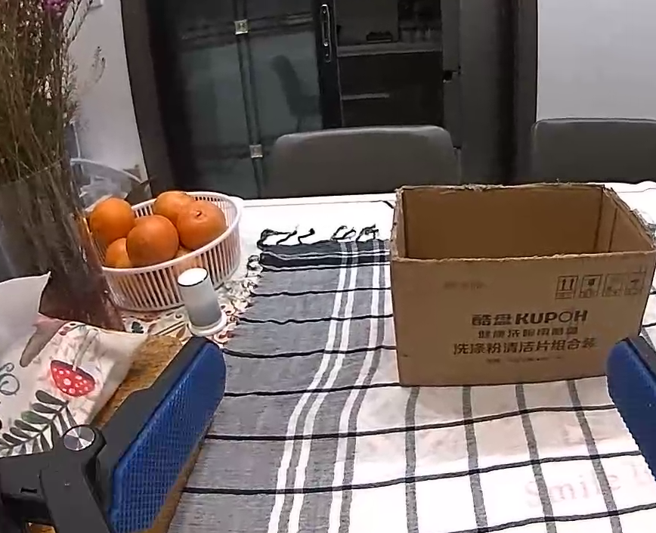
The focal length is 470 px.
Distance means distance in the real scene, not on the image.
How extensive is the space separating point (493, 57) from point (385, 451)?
5.545ft

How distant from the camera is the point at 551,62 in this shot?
1388 millimetres

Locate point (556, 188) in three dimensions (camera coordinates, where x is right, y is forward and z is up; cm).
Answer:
(24.2, 44.7, 8.0)

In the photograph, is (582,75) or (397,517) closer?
(397,517)

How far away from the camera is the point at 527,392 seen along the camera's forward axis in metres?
0.410

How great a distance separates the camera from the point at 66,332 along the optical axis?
32.4 centimetres

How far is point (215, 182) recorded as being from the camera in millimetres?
1975

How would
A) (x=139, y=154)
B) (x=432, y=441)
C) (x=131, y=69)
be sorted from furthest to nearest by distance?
(x=139, y=154) > (x=131, y=69) > (x=432, y=441)

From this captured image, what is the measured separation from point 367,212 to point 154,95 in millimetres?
1376

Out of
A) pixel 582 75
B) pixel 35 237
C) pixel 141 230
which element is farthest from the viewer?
pixel 582 75

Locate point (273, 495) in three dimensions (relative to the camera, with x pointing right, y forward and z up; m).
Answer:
(-0.053, 0.358, -0.193)

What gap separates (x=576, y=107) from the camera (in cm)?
145.3

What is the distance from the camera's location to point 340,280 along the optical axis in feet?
2.057

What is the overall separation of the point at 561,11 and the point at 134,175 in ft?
5.953

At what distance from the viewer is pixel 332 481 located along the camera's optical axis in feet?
1.197

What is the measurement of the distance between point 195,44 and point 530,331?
68.85 inches

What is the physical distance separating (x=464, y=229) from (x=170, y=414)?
1.457 feet

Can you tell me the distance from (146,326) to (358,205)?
1.426 feet

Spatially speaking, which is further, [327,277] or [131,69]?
[131,69]

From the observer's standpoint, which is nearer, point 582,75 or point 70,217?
point 70,217

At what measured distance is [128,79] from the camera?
5.445ft

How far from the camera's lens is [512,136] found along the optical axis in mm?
1621

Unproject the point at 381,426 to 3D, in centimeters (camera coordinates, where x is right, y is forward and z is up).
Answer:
(4.4, 40.9, -14.8)
